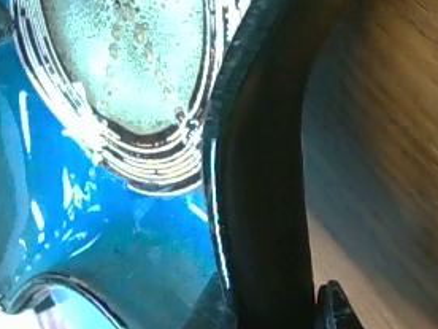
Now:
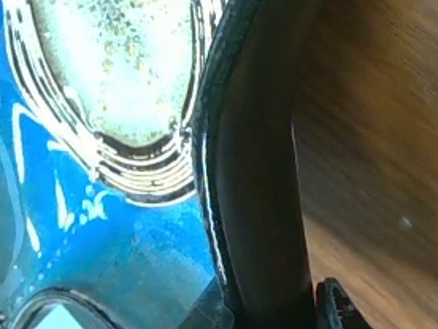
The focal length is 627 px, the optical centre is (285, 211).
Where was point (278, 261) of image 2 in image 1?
moved
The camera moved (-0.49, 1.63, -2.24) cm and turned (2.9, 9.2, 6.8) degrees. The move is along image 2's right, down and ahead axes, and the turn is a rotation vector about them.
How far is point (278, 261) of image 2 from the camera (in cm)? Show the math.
In image 1: it moved, so can't triangulate
Depth by eye ≈ 11.6 cm
